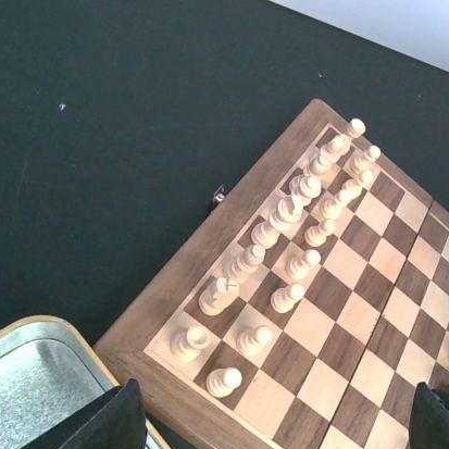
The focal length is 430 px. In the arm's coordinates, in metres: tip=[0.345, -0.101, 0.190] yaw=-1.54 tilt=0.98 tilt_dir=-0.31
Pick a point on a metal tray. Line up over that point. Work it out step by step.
Metal tray: pixel (3, 391)
Spot straight below the gripper: (162, 440)
Error right in the picture ≈ -0.075 m
Error up in the picture ≈ 0.023 m
Picture right, in the arm's axes = (cos(yaw), sin(yaw)) = (cos(-1.54), sin(-1.54)) = (0.031, -1.000)
Picture up, in the arm's axes = (-sin(yaw), cos(yaw)) = (1.000, 0.031)
Move = error right × picture right + error up × picture up = -0.075 × (0.031, -1.000) + 0.023 × (1.000, 0.031) = (0.021, 0.076) m
Goal = tip + move = (0.345, -0.101) + (0.021, 0.076) = (0.366, -0.025) m
Distance to move = √(0.021² + 0.076²) = 0.079 m
Lined up before the move (within 0.02 m)? 0.079 ≥ 0.02, so no
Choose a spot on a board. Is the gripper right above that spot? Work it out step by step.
Board: pixel (312, 429)
Spot straight below the gripper: (162, 440)
Error right in the picture ≈ 0.098 m
Error up in the picture ≈ 0.010 m
Picture right, in the arm's axes = (cos(yaw), sin(yaw)) = (cos(-1.54), sin(-1.54)) = (0.031, -1.000)
Picture up, in the arm's axes = (-sin(yaw), cos(yaw)) = (1.000, 0.031)
Move = error right × picture right + error up × picture up = 0.098 × (0.031, -1.000) + 0.010 × (1.000, 0.031) = (0.013, -0.098) m
Goal = tip + move = (0.345, -0.101) + (0.013, -0.098) = (0.358, -0.199) m
Distance to move = √(0.013² + (-0.098)²) = 0.099 m
Lined up (within 0.02 m)? 0.099 ≥ 0.02, so no
